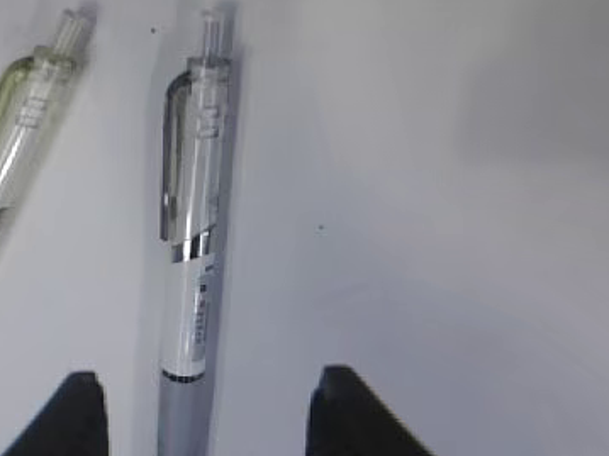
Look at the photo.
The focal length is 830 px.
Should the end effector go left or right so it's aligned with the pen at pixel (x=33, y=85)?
Left.
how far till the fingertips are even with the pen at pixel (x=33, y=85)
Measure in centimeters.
10.3 cm.
